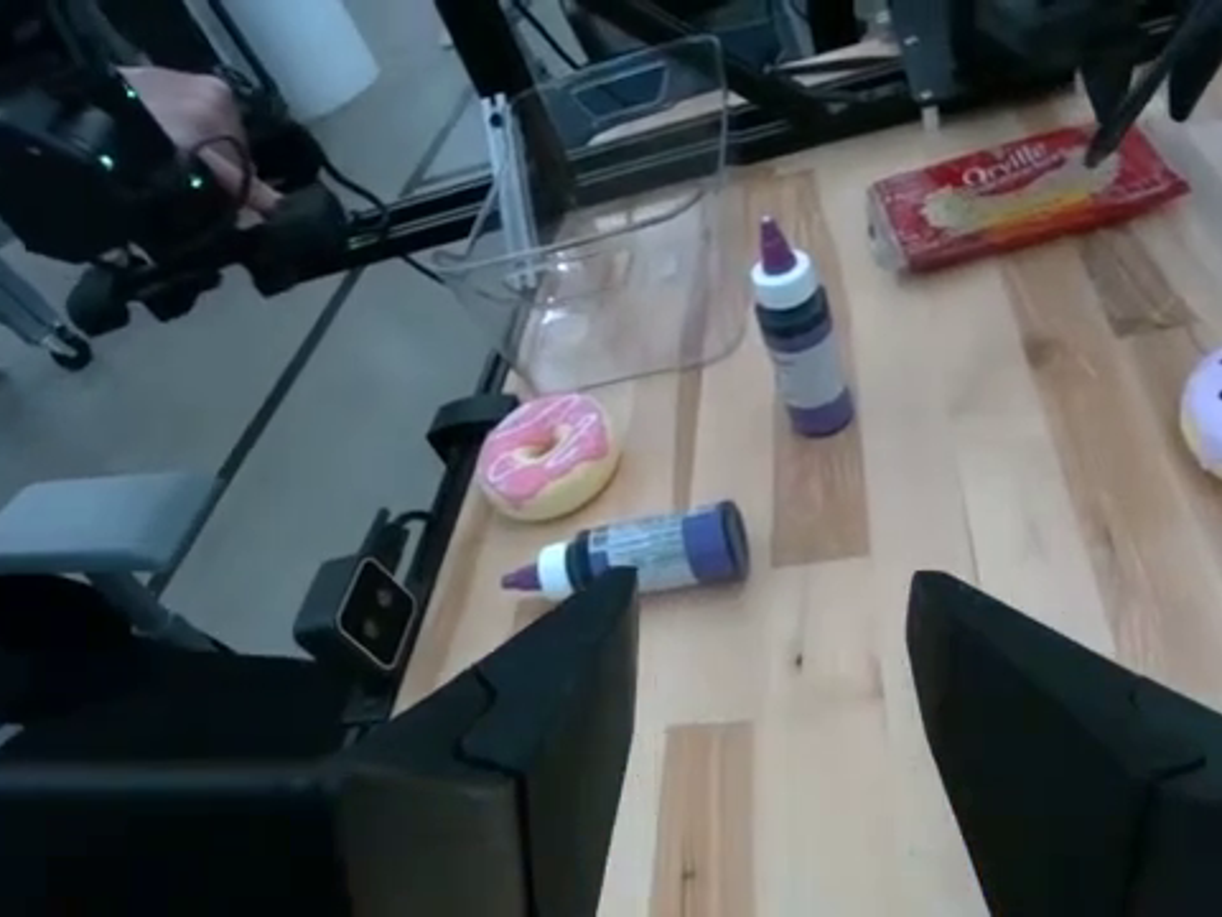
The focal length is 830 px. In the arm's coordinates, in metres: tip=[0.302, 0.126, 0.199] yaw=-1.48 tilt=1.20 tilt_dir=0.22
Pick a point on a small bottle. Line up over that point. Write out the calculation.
Small bottle: at (790, 296)
Going straight down, the gripper lands: below the picture
Error right in the picture ≈ -0.005 m
Error up in the picture ≈ 0.257 m
Picture right, in the arm's axes = (cos(yaw), sin(yaw)) = (cos(-1.48), sin(-1.48)) = (0.091, -0.996)
Picture up, in the arm's axes = (-sin(yaw), cos(yaw)) = (0.996, 0.091)
Move = error right × picture right + error up × picture up = -0.005 × (0.091, -0.996) + 0.257 × (0.996, 0.091) = (0.256, 0.028) m
Target = tip + move = (0.302, 0.126) + (0.256, 0.028) = (0.558, 0.154) m
Distance to move = √(0.256² + 0.028²) = 0.258 m
Lined up to begin with (within 0.02 m)? 0.258 ≥ 0.02, so no
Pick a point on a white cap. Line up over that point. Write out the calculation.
White cap: at (553, 556)
Going straight down, the gripper lands: below the picture
Error right in the picture ≈ -0.139 m
Error up in the picture ≈ 0.185 m
Picture right, in the arm's axes = (cos(yaw), sin(yaw)) = (cos(-1.48), sin(-1.48)) = (0.091, -0.996)
Picture up, in the arm's axes = (-sin(yaw), cos(yaw)) = (0.996, 0.091)
Move = error right × picture right + error up × picture up = -0.139 × (0.091, -0.996) + 0.185 × (0.996, 0.091) = (0.172, 0.155) m
Target = tip + move = (0.302, 0.126) + (0.172, 0.155) = (0.474, 0.281) m
Distance to move = √(0.172² + 0.155²) = 0.232 m
Lined up to begin with (within 0.02 m)? 0.232 ≥ 0.02, so no
